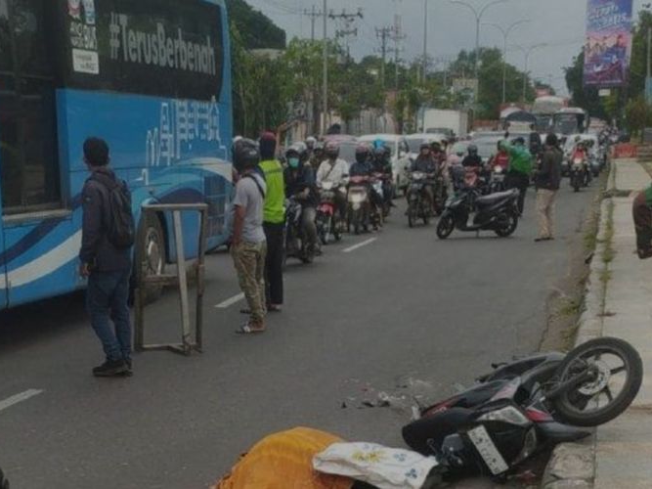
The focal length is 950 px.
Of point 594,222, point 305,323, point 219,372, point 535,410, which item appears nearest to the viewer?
point 535,410

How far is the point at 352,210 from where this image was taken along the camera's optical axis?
17666 millimetres

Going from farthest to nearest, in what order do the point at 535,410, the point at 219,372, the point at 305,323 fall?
the point at 305,323 > the point at 219,372 > the point at 535,410

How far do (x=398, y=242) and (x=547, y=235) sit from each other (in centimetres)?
260

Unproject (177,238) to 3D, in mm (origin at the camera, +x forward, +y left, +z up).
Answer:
(8223, 1284, 55)

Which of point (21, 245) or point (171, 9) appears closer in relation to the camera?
point (21, 245)

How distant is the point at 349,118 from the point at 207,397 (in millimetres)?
57499

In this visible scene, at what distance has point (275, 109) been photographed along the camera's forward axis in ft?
166

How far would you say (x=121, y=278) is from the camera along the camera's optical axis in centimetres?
745

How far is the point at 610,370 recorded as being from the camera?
5.42 m

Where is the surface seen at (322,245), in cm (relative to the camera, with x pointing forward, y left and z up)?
(1570, 6, -2)

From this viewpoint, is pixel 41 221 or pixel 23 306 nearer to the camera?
pixel 41 221

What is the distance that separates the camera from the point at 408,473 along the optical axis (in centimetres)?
460

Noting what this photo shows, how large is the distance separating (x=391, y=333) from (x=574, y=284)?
12.4 ft

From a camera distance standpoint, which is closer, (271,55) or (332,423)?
(332,423)

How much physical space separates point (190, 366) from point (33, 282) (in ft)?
5.33

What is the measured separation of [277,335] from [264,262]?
0.81 metres

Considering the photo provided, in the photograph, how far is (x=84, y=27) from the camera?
8.93 metres

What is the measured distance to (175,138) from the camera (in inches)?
429

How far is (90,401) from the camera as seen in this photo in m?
6.69

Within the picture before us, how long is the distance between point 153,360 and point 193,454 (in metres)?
2.53

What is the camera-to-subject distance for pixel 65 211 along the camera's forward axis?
865 centimetres

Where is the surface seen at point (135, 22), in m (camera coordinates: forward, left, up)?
(9.93, 1.99, 2.32)
